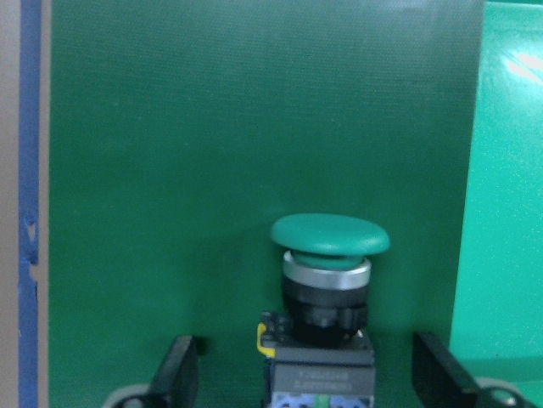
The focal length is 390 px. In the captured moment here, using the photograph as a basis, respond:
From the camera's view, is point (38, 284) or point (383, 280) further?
point (38, 284)

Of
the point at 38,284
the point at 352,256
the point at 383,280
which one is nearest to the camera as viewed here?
the point at 352,256

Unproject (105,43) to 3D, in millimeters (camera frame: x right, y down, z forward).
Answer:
(-56, -54, 132)

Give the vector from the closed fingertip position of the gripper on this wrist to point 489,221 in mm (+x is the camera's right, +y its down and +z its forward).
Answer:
(110, -49, 60)

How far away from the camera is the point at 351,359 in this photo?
12.3cm

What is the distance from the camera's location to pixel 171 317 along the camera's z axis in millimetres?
143

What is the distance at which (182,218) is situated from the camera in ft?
0.460

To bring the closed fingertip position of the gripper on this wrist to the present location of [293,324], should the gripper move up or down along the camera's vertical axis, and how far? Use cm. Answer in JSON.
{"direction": "up", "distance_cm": 1.8}

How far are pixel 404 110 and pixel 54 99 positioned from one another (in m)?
0.121

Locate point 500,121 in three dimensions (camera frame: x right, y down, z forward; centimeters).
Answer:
(12.5, -4.6, 21.7)

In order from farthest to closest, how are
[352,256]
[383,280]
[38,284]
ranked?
[38,284], [383,280], [352,256]

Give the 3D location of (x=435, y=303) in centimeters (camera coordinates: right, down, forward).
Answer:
(6.3, 3.8, 15.1)

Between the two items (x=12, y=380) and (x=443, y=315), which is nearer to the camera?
(x=443, y=315)

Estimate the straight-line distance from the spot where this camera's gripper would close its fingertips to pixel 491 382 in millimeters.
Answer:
136

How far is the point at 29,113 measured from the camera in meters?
0.200

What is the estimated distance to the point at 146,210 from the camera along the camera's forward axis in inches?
5.47

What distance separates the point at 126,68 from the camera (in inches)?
5.26

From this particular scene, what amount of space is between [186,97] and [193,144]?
0.053ft

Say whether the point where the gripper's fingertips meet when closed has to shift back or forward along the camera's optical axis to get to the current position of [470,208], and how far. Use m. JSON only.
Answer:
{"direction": "forward", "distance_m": 0.059}

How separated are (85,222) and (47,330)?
41mm

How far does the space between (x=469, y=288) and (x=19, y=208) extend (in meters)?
0.248

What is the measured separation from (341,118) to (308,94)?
0.048 feet

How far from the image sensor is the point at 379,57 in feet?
0.460

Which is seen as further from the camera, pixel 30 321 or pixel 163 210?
pixel 30 321

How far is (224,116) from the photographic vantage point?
13.8 cm

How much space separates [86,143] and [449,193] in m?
0.131

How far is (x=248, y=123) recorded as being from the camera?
13.9 centimetres
